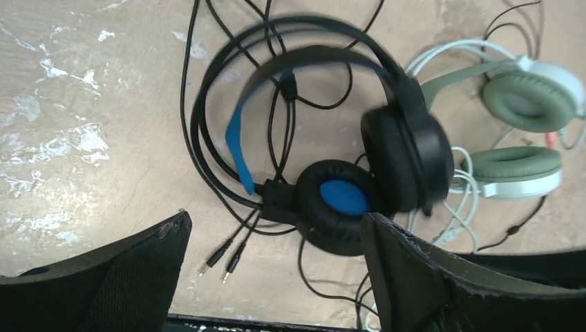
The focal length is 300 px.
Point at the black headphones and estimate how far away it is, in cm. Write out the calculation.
Location: (336, 193)
Edge pixels: (251, 194), (401, 68)
Apparent size = sqrt((401 - 251)**2 + (194 - 68)**2) = 196 px
Actual size ~ 18.0 cm
Distance = focal length * actual size / apparent size = 300 * 18.0 / 196 = 27.6 cm
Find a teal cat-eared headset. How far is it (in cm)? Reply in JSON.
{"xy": [531, 90], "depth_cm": 33.8}
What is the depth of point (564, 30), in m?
0.45
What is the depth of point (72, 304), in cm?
6.8
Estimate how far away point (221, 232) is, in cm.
30.9
